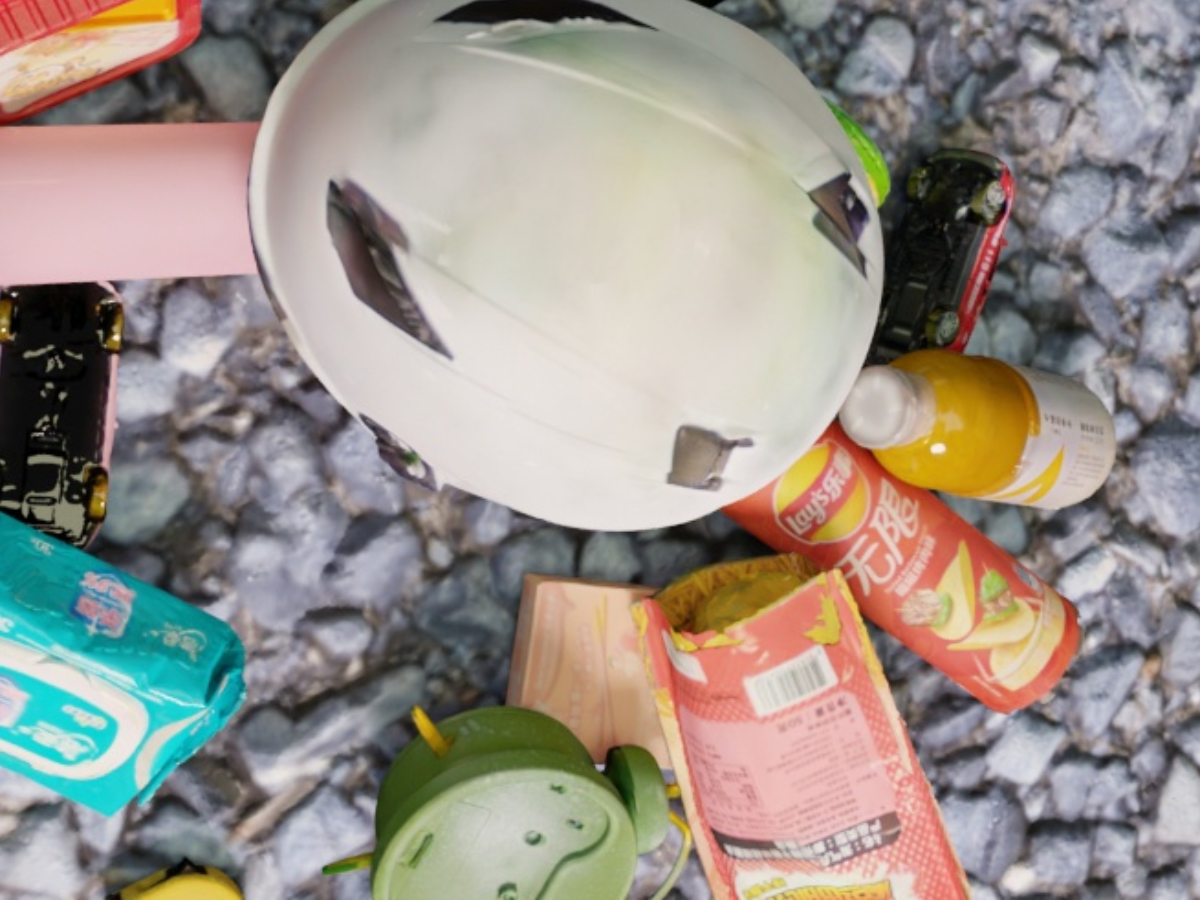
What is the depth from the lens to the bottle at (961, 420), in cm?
80.0
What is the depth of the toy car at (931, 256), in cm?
84.4
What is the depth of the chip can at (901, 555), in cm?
81.4
